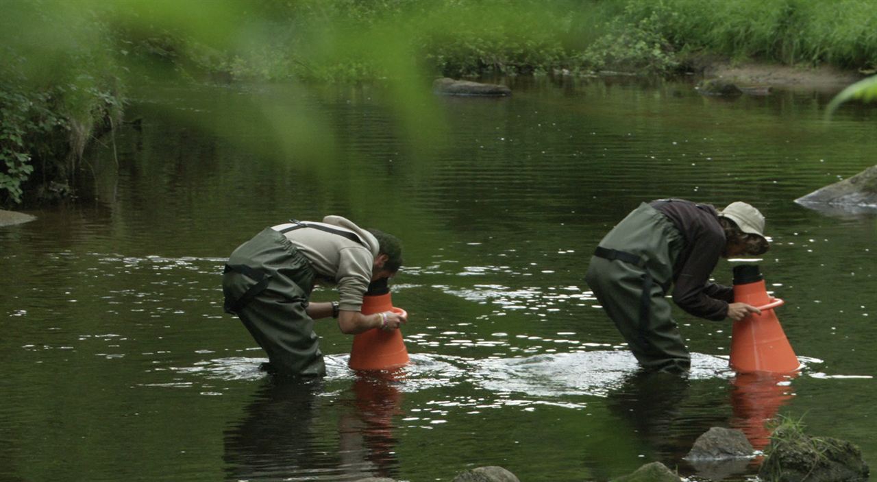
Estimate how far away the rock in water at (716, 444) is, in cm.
1257.0
